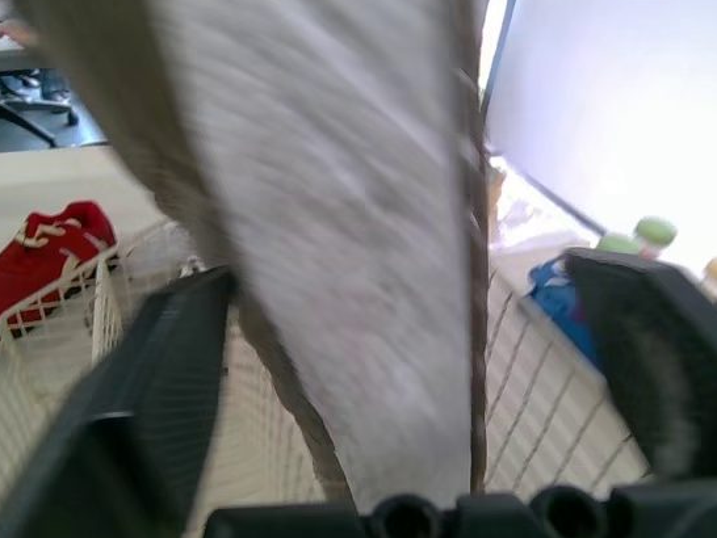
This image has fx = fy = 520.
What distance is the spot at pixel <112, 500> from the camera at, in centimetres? 6.4
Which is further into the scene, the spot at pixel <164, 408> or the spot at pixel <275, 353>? spot at pixel <275, 353>
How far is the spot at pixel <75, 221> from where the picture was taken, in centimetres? 48.6
